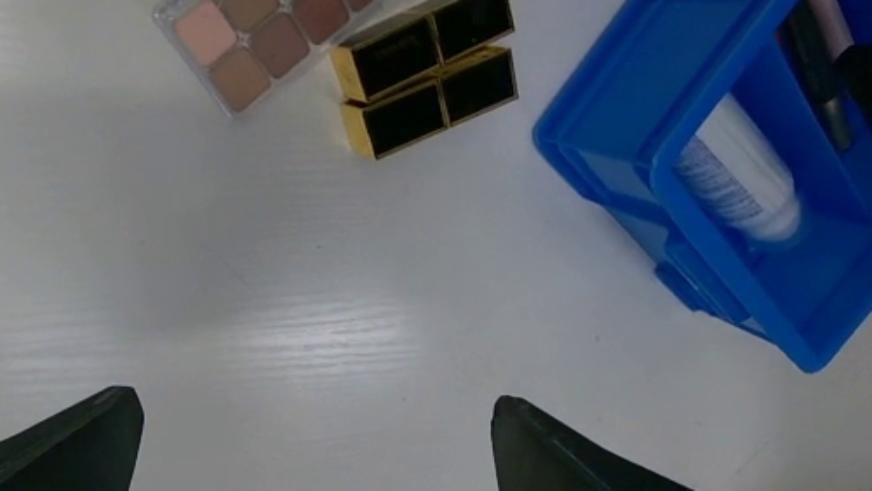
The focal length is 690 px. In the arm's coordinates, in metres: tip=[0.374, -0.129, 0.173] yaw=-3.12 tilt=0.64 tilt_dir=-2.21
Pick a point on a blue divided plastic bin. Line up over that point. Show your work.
Blue divided plastic bin: pixel (690, 40)
Spot straight below the gripper: (168, 235)
Error right in the image: about 0.212 m
Error up in the image: about 0.077 m
Image right, in the arm's axes = (cos(yaw), sin(yaw)) = (cos(-3.12), sin(-3.12)) = (-1.000, -0.022)
Image up, in the arm's axes = (-sin(yaw), cos(yaw)) = (0.022, -1.000)
Move = error right * image right + error up * image up = 0.212 * (-1.000, -0.022) + 0.077 * (0.022, -1.000) = (-0.210, -0.082) m
Target = tip + move = (0.374, -0.129) + (-0.210, -0.082) = (0.164, -0.211) m
Distance to move = sqrt((-0.210)^2 + (-0.082)^2) = 0.225 m
Lined up before moving (within 0.02 m)? 0.225 >= 0.02, so no
